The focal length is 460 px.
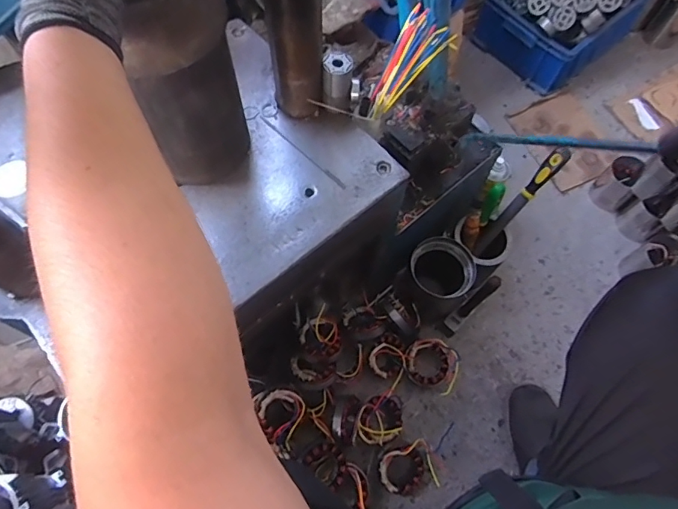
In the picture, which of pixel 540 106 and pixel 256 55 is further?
pixel 540 106

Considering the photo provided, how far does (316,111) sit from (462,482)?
69.8 cm

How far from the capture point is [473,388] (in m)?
0.923

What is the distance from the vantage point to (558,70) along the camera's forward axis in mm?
1163

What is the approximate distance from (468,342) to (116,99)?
84.0 cm

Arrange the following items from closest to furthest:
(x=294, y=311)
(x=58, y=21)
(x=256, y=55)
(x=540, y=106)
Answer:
(x=58, y=21) < (x=256, y=55) < (x=294, y=311) < (x=540, y=106)

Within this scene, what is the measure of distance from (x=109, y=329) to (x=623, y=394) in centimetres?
52.8

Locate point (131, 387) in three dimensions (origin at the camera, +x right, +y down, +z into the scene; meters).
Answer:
(-0.079, 0.051, 0.176)

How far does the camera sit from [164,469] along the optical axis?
172 mm

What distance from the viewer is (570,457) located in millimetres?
524

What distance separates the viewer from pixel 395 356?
2.928 ft

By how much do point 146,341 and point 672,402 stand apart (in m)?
0.538

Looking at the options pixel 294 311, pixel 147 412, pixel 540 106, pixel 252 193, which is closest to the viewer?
pixel 147 412

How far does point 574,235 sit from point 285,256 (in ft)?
2.661

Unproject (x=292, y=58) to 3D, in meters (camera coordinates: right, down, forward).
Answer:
(-0.055, -0.232, 0.546)

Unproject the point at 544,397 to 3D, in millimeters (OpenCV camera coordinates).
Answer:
(391, 272, 878)

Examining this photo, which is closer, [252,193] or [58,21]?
[58,21]

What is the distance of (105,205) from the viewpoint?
0.716 ft

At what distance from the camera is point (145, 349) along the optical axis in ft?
0.603

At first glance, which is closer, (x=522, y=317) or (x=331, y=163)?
(x=331, y=163)

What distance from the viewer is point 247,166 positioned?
59.2cm

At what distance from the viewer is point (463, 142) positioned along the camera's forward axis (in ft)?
2.298

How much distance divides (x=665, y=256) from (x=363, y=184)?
0.763 meters
